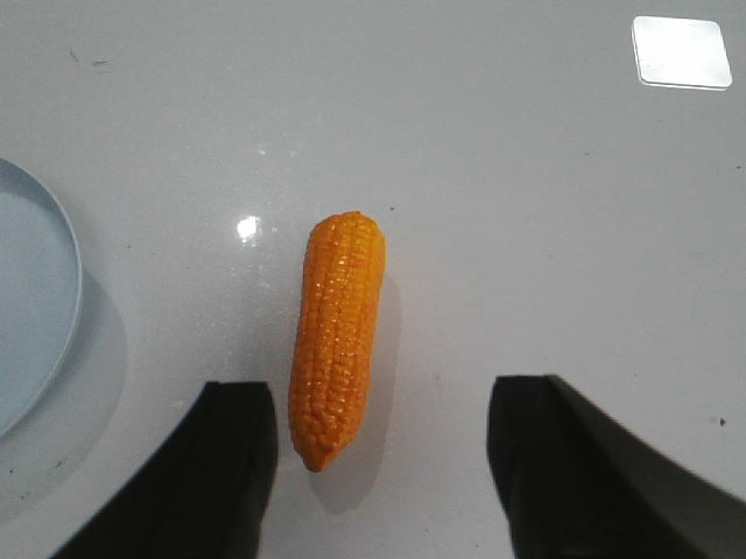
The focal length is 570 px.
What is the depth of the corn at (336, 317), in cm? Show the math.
Real span ≈ 13.4 cm
Edges: (318, 470), (350, 212)
Apparent span = √((350 - 318)² + (470 - 212)²) = 260 px
Depth = focal length · real span / apparent span = 570 · 13.4 / 260 = 29.4 cm
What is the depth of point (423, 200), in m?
0.368
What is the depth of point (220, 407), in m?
0.102
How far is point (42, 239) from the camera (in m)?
0.353
